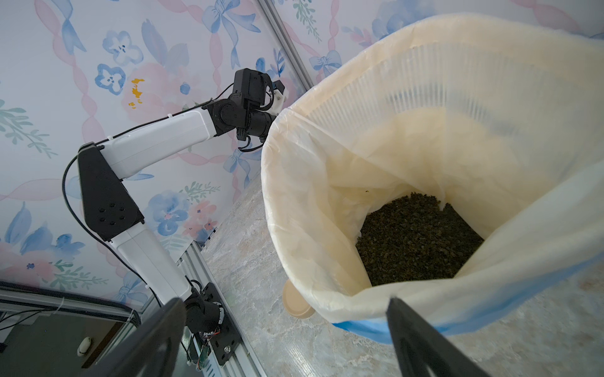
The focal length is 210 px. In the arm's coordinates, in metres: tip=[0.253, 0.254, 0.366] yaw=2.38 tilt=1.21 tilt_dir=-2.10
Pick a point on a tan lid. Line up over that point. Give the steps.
Tan lid: pixel (296, 305)
Spot straight below the gripper: (346, 332)
Gap right in the image ≈ -0.188 m
Gap up in the image ≈ 0.086 m
Image right, in the arm's axes = (cos(yaw), sin(yaw)) = (cos(2.38), sin(2.38)) = (-0.724, 0.690)
Image up, in the arm's axes = (-sin(yaw), cos(yaw)) = (-0.690, -0.724)
Move = gap right * image right + gap up * image up = -0.188 * (-0.724, 0.690) + 0.086 * (-0.690, -0.724) = (0.077, -0.192) m
Goal = tip + move = (0.253, 0.254) + (0.077, -0.192) = (0.330, 0.062) m
Distance to move = sqrt(0.077^2 + (-0.192)^2) = 0.207 m
Lined up before moving (within 0.02 m)? 0.207 >= 0.02, so no
